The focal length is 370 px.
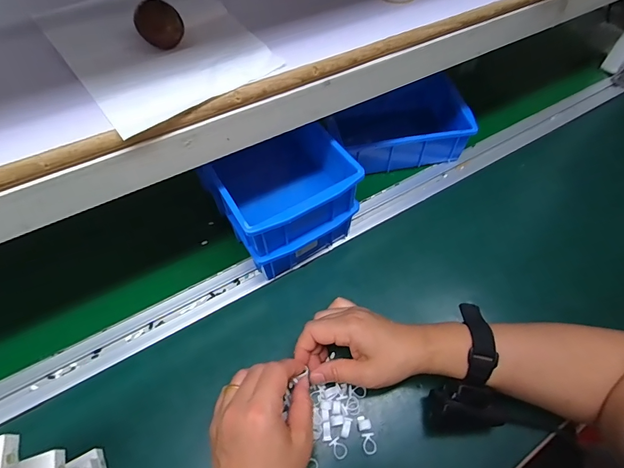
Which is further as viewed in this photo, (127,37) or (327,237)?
(327,237)

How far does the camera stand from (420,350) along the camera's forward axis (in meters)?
0.334

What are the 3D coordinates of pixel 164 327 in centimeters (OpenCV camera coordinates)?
(-15.9, 10.2, 42.6)

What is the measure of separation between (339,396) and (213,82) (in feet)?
0.988

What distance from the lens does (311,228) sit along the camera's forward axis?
0.400m

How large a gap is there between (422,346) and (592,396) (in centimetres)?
15.8

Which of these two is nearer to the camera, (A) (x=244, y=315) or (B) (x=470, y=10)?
(B) (x=470, y=10)

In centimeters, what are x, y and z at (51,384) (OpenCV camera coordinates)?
(-25.5, 14.9, 39.8)

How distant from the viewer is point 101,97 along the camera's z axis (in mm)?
275

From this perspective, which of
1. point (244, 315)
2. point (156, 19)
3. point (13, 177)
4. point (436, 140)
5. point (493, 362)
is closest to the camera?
point (13, 177)

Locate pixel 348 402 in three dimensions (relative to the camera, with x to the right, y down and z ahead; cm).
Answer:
(3.7, 16.6, 36.6)

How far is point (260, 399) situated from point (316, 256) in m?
0.205

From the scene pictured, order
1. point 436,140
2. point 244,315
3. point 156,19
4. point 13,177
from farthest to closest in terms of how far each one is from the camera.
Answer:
point 436,140
point 244,315
point 156,19
point 13,177

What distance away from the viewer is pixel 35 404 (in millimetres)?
377

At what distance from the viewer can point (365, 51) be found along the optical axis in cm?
31.2

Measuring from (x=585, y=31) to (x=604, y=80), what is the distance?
0.345ft

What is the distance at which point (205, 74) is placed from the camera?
29.0 centimetres

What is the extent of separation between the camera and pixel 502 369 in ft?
1.103

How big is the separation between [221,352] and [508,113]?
35.81 inches

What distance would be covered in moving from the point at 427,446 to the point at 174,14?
44.0 cm

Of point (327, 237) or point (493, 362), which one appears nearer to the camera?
point (493, 362)

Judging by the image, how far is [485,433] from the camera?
1.171 ft

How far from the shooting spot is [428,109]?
555mm
